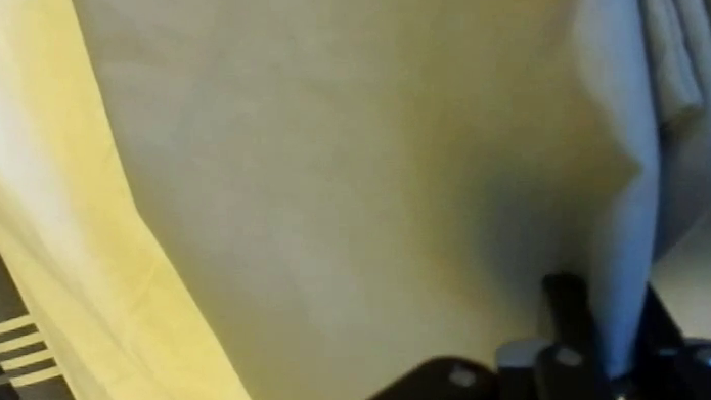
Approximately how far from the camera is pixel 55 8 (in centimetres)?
30.4

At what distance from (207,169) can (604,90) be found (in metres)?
0.129

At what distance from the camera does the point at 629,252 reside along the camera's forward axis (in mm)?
148

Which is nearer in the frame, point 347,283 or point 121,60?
point 347,283

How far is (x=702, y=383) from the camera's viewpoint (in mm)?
112

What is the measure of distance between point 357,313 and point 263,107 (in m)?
0.066

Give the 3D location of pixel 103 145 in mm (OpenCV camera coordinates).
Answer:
(-97, -20, 310)

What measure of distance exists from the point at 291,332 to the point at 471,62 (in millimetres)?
102

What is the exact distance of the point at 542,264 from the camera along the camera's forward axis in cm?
17.2

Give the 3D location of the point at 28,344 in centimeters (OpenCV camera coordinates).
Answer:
(-18.4, 8.3, 45.0)

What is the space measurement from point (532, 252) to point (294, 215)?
78 mm

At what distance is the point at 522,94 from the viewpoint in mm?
169

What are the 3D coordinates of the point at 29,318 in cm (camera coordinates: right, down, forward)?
(-18.0, 6.7, 44.2)

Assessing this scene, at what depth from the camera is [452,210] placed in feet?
0.635

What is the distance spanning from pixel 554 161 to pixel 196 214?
12.1cm

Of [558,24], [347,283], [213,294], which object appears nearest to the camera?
[558,24]

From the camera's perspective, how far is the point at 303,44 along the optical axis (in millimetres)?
215

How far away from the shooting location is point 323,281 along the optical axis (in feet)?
0.732

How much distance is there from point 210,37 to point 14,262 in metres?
0.213

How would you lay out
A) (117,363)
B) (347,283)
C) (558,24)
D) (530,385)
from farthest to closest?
(117,363)
(347,283)
(558,24)
(530,385)

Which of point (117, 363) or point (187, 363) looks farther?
point (117, 363)

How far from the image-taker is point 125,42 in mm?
245
